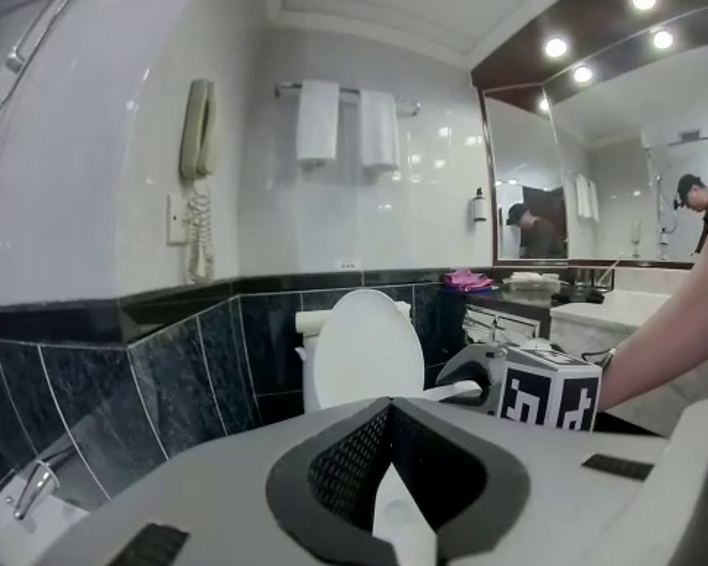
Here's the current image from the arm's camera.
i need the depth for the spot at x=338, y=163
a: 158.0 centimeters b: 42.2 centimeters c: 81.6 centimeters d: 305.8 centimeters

c

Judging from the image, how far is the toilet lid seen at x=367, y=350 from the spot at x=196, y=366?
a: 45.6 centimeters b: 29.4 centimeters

a

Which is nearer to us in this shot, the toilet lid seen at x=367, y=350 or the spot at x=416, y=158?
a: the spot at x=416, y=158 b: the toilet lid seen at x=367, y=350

b

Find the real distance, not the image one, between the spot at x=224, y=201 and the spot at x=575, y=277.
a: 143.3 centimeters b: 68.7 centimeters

a

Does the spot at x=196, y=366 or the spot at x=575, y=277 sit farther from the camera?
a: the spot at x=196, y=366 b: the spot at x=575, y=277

b

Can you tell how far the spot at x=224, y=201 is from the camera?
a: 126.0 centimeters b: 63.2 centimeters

b

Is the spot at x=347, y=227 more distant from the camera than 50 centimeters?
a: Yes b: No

a

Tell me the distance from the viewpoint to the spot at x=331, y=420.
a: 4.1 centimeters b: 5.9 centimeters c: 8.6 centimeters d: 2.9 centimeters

c

